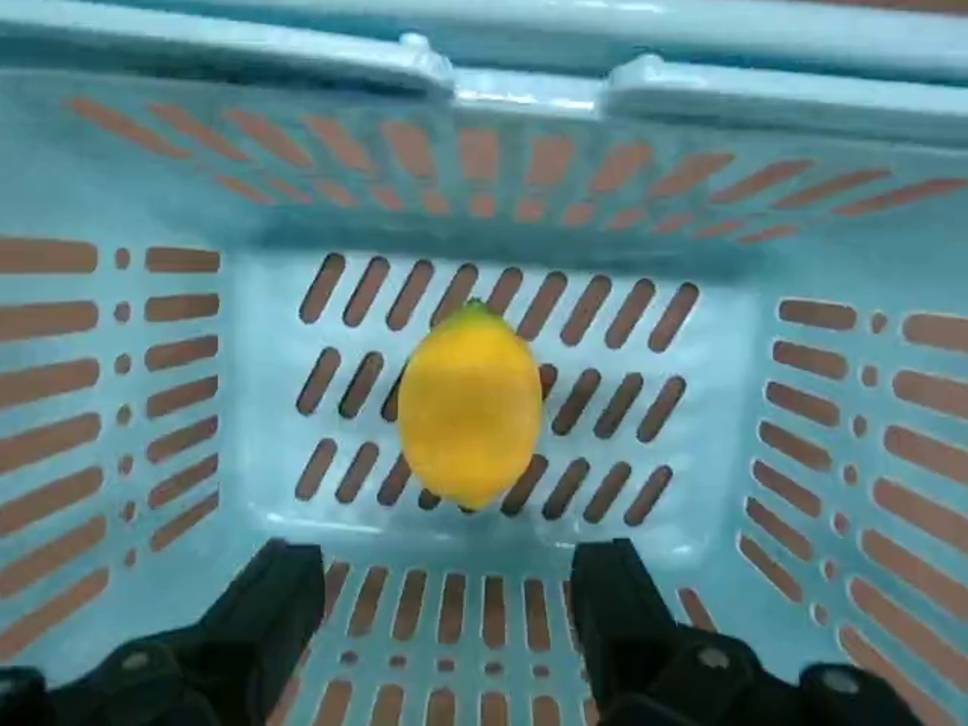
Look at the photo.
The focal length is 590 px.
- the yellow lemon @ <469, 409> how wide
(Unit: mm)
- Around 72mm.
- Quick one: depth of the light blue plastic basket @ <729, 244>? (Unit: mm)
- Around 268mm.
